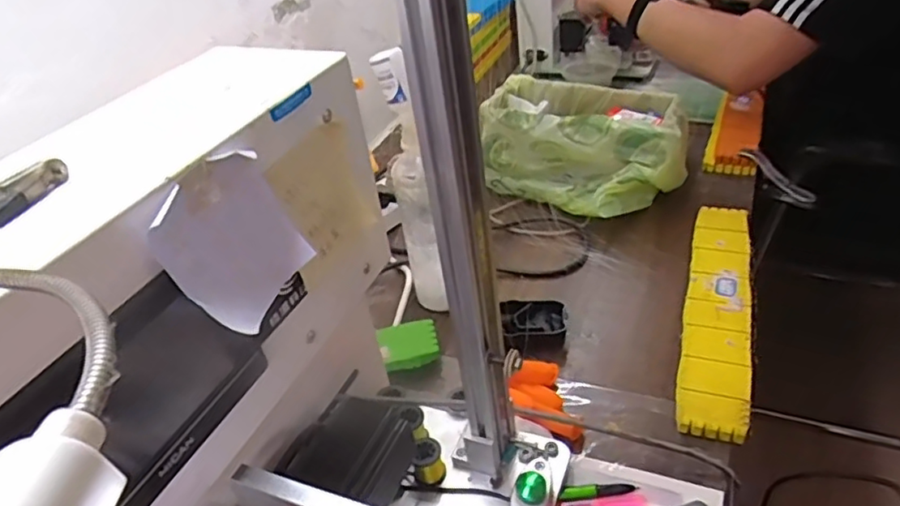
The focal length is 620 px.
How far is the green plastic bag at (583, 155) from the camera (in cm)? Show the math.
Opposite edges: (480, 136), (686, 163)
Physical size ≈ 28.5 cm
Size in pixels = √((686 - 480)² + (163 - 136)²) = 208 px
Distance = focal length × physical size / size in pixels = 620 × 28.5 / 208 = 85.0 cm
